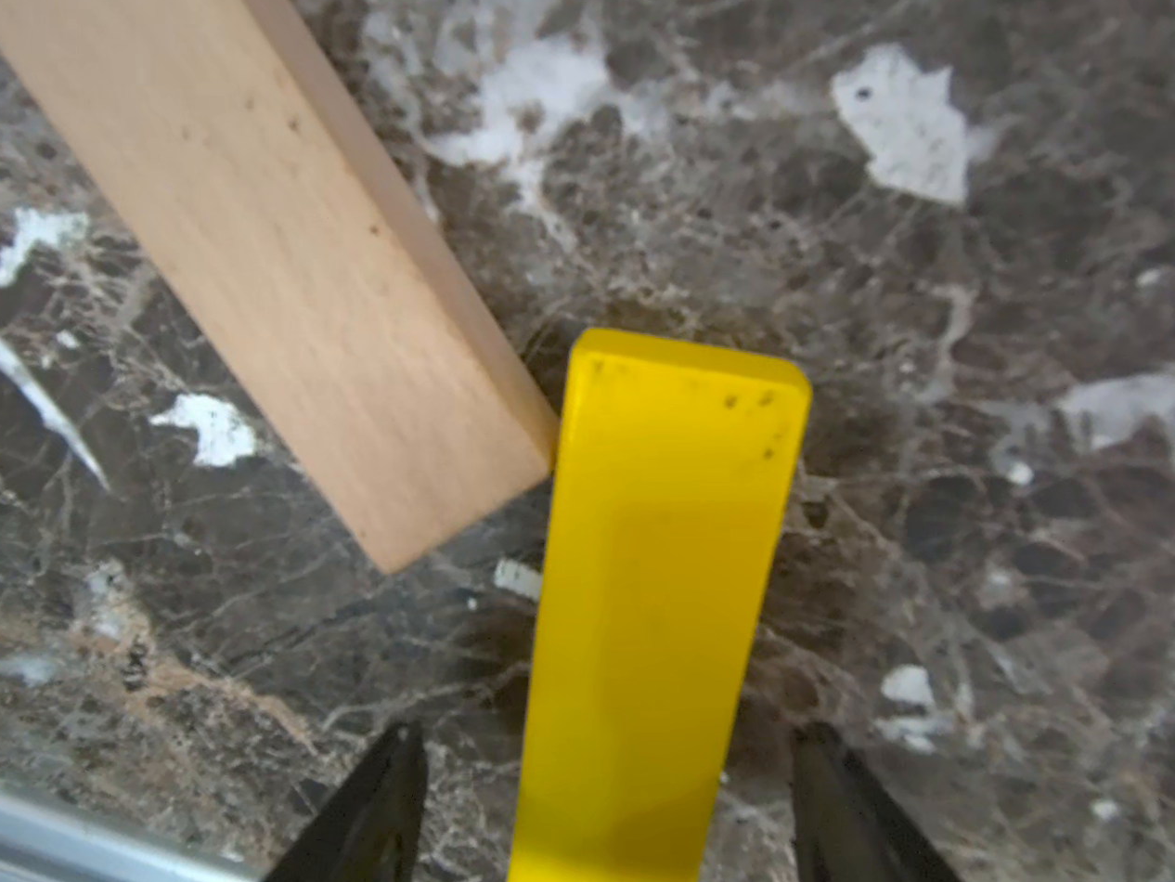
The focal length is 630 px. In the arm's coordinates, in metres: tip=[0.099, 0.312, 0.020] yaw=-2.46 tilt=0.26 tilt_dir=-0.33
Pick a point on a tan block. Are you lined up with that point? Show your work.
Tan block: at (231, 201)
Going straight down, the gripper lands at: (608, 760)
Gap right in the image ≈ -0.046 m
Gap up in the image ≈ 0.076 m
Image right, in the arm's axes = (cos(yaw), sin(yaw)) = (cos(-2.46), sin(-2.46)) = (-0.777, -0.630)
Image up, in the arm's axes = (-sin(yaw), cos(yaw)) = (0.630, -0.777)
Move = gap right × image right + gap up × image up = -0.046 × (-0.777, -0.630) + 0.076 × (0.630, -0.777) = (0.084, -0.030) m
New position = tip + move = (0.099, 0.312) + (0.084, -0.030) = (0.183, 0.282) m
Distance to move = √(0.084² + (-0.030)²) = 0.089 m
Lined up (within 0.02 m)? 0.089 ≥ 0.02, so no
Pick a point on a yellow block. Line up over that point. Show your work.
Yellow block: at (659, 617)
Going straight down, the gripper lands at: (608, 760)
Gap right in the image ≈ 0.008 m
Gap up in the image ≈ 0.026 m
Image right, in the arm's axes = (cos(yaw), sin(yaw)) = (cos(-2.46), sin(-2.46)) = (-0.777, -0.630)
Image up, in the arm's axes = (-sin(yaw), cos(yaw)) = (0.630, -0.777)
Move = gap right × image right + gap up × image up = 0.008 × (-0.777, -0.630) + 0.026 × (0.630, -0.777) = (0.010, -0.025) m
New position = tip + move = (0.099, 0.312) + (0.010, -0.025) = (0.109, 0.287) m
Distance to move = √(0.010² + (-0.025)²) = 0.027 m
Lined up before moving (within 0.02 m)? 0.027 ≥ 0.02, so no
